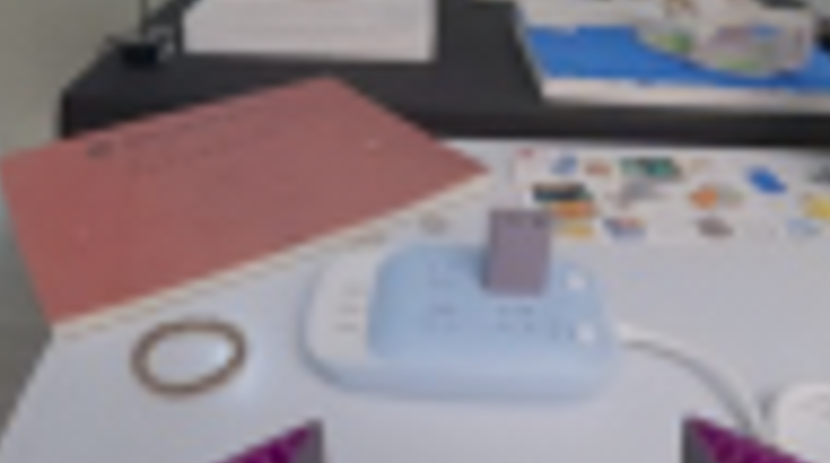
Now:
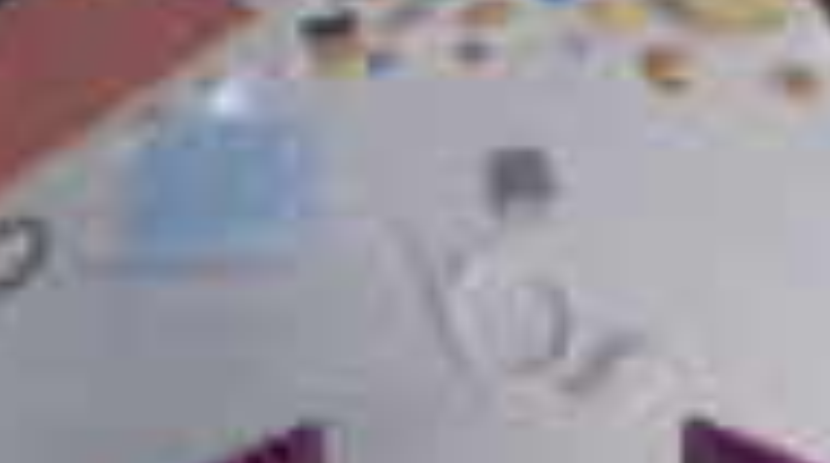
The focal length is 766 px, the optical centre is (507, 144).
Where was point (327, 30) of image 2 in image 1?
[559, 197]
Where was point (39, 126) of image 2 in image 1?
[231, 233]
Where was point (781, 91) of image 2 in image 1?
out of view
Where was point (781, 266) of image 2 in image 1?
out of view
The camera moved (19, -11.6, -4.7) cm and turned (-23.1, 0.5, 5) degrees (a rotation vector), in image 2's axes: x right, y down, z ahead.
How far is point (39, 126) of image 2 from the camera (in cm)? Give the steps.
Same point in image 1: (231, 233)
Lens distortion: too large to triangulate
Estimated depth: about 56.6 cm
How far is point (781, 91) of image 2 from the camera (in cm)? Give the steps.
Same point in image 1: out of view, so can't triangulate
Estimated depth: about 63.0 cm
